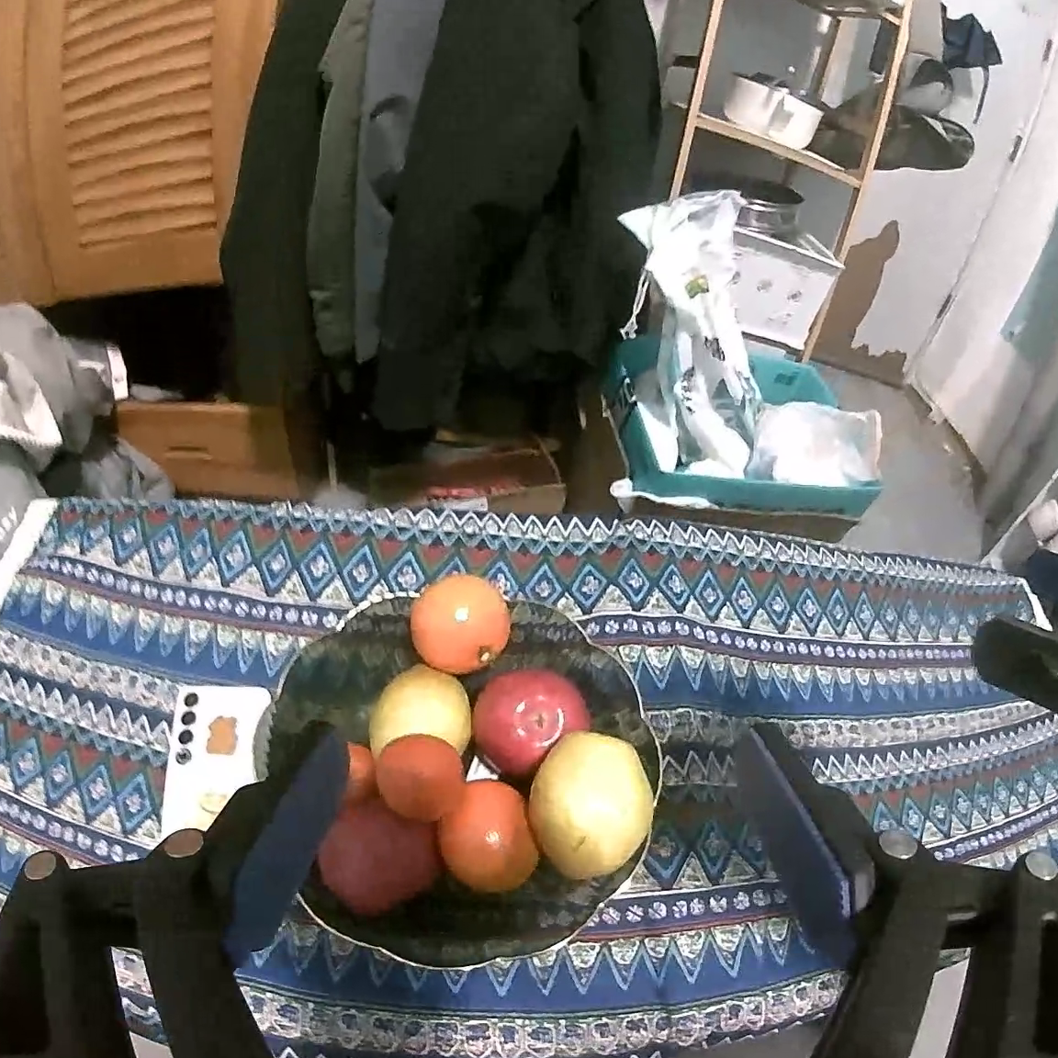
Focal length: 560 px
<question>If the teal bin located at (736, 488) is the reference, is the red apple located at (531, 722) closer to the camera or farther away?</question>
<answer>closer</answer>
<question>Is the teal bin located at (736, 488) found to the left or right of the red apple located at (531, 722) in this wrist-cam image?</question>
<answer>right</answer>
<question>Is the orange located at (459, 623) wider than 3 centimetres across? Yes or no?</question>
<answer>yes</answer>
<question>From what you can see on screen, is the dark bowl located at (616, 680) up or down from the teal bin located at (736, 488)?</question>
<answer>down</answer>
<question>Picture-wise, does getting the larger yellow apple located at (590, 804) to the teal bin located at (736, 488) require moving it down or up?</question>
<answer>up</answer>
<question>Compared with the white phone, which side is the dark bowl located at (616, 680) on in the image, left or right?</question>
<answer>right</answer>
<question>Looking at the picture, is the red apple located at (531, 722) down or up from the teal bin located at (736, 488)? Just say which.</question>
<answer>down</answer>
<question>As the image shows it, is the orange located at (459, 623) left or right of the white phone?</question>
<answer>right</answer>
